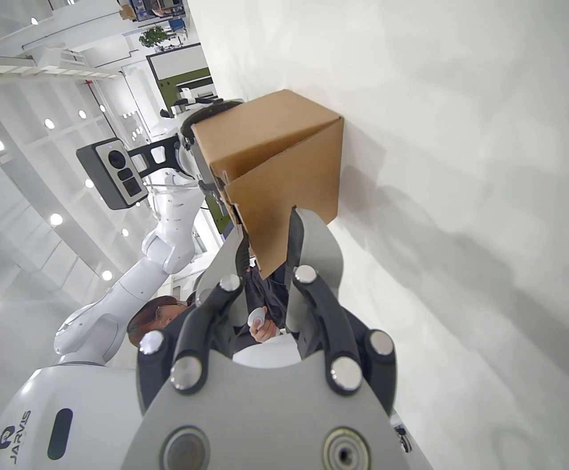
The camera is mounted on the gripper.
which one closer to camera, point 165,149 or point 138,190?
Point 138,190, by the look of it.

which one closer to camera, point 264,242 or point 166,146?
Point 264,242, by the look of it.

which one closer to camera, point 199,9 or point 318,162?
Point 318,162, by the look of it.

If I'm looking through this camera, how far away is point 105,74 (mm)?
It's roughly 5206 mm from the lens.

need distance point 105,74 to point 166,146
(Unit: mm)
Approximately 7591 mm.

